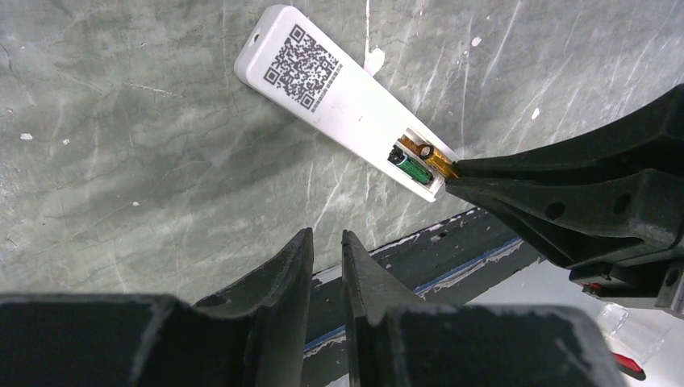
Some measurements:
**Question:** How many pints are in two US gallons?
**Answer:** 16 pints

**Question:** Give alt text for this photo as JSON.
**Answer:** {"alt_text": "Black robot grippers working over a scuffed grey surface, one reaching into the open compartment of a white device."}

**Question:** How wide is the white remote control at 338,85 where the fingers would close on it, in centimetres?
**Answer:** 3.5 cm

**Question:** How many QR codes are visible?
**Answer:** There is one QR code visible.

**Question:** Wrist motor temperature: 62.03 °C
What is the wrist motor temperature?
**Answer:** 62.03 °C

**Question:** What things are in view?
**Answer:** In view are a white handheld device with a printed code, two batteries, black gripper fingers and a scratched grey surface with a dark edge.

